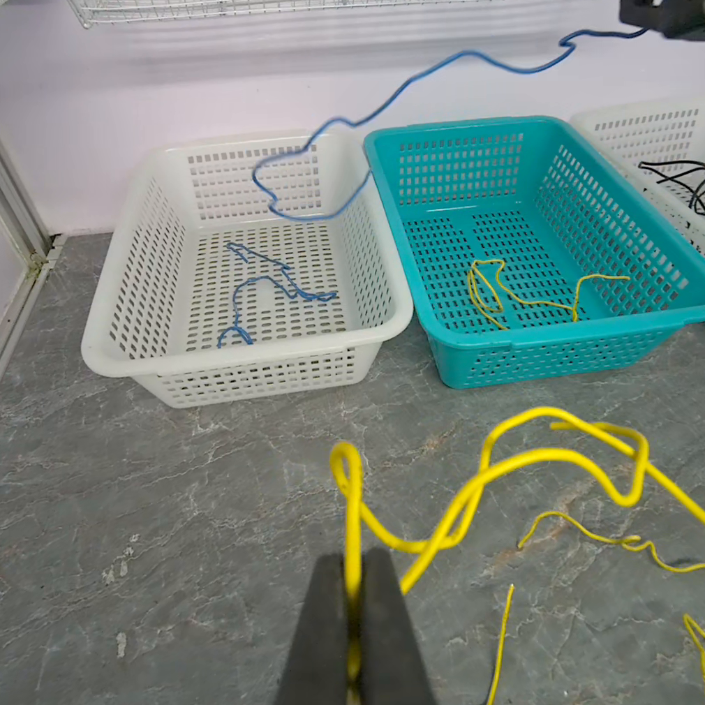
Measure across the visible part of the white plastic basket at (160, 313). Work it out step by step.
Physical span: about 26.6 cm
Opposite edges: (96, 288), (394, 247)
Span in the image = sqrt((394 - 96)^2 + (288 - 247)^2) = 301 px
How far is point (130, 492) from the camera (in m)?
0.397
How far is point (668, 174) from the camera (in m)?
0.681
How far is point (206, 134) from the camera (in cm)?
61.5
